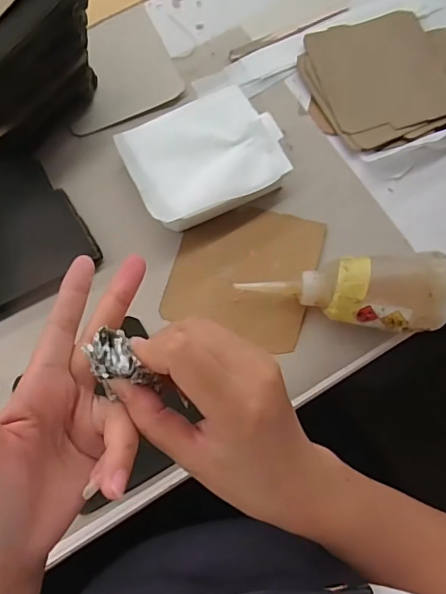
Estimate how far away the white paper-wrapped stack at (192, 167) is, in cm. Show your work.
Edge pixels: (137, 189), (277, 126)
Actual size ≈ 14.8 cm
Apparent size = √((277 − 137)² + (189 − 126)²) = 154 px
Focal length ≈ 480 px
Distance = focal length × actual size ÷ apparent size = 480 × 14.8 ÷ 154 = 46.1 cm
